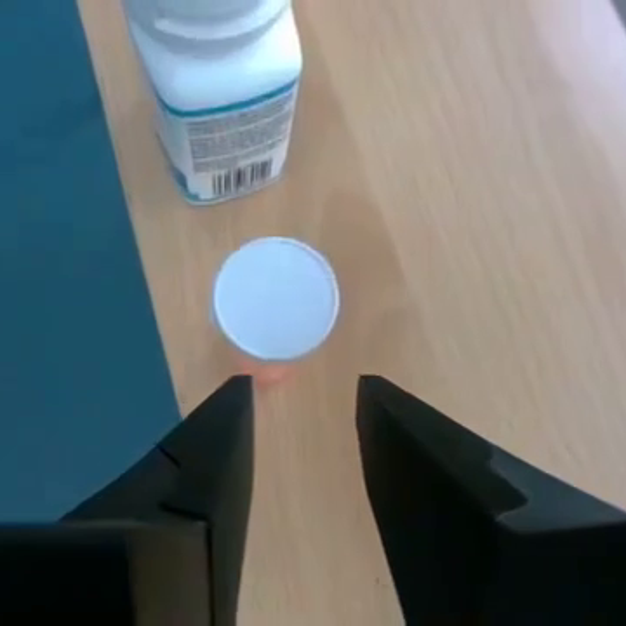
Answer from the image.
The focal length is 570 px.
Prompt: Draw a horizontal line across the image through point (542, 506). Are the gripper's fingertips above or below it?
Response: above

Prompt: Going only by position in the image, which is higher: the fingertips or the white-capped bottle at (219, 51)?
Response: the white-capped bottle at (219, 51)

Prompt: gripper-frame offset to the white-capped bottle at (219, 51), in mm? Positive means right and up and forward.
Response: [-20, 65, 41]

